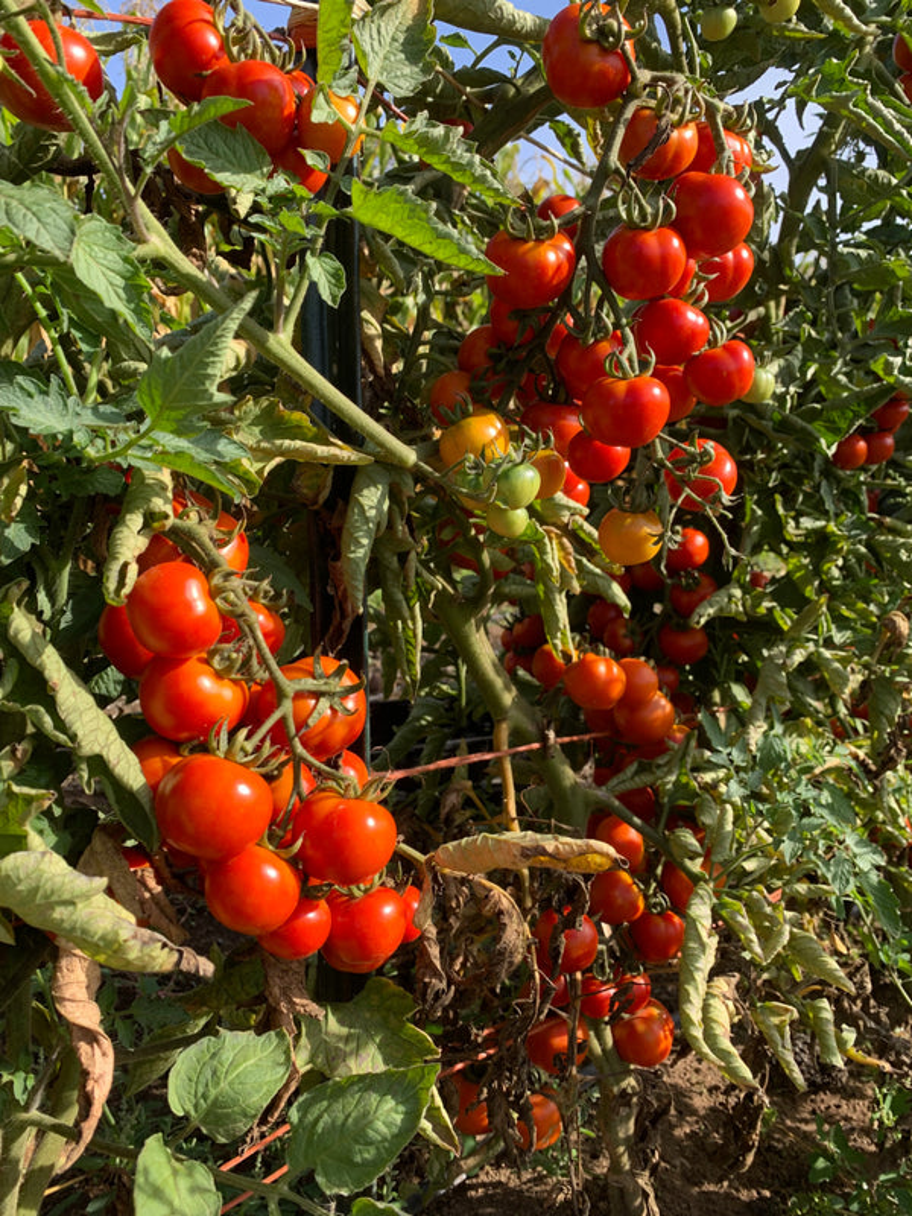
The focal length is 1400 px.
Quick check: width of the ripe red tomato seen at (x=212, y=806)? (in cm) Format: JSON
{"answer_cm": 3.9}
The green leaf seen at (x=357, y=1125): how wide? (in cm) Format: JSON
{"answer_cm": 3.6}
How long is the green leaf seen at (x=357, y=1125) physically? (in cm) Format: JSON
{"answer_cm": 6.1}
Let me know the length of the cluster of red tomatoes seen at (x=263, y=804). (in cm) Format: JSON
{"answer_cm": 17.0}
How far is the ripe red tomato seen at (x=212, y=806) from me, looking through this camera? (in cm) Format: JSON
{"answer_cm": 47.1}
